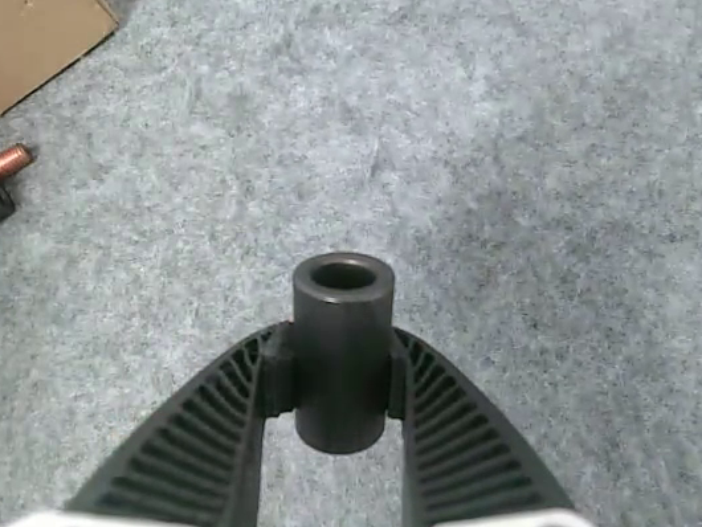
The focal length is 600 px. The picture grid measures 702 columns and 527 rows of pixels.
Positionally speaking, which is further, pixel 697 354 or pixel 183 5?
pixel 183 5

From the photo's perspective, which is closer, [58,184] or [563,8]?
[563,8]

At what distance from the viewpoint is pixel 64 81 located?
0.269 m

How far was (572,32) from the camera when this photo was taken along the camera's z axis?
231 mm

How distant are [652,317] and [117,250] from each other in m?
0.201

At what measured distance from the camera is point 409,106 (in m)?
0.236

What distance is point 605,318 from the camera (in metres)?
0.204

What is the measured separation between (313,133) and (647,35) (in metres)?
0.136

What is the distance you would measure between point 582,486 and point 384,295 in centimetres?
12.4

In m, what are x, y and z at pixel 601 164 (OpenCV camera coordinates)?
(0.093, -0.036, 0.217)

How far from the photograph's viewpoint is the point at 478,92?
23.2cm

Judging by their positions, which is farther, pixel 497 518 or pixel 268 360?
pixel 268 360

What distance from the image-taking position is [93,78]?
26.6 cm

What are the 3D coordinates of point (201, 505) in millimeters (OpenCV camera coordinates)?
(-20, 33, 83)

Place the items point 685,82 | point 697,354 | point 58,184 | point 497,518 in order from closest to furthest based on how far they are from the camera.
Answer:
point 497,518 → point 697,354 → point 685,82 → point 58,184

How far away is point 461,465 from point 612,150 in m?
0.167

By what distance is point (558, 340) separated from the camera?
205mm

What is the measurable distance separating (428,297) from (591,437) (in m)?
0.071

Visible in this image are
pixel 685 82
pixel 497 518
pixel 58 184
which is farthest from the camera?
pixel 58 184

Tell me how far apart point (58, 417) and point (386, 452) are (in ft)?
0.404

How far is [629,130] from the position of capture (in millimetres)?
218

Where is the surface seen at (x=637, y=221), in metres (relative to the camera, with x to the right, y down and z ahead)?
(0.102, -0.015, 0.210)

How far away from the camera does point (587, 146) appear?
0.720ft
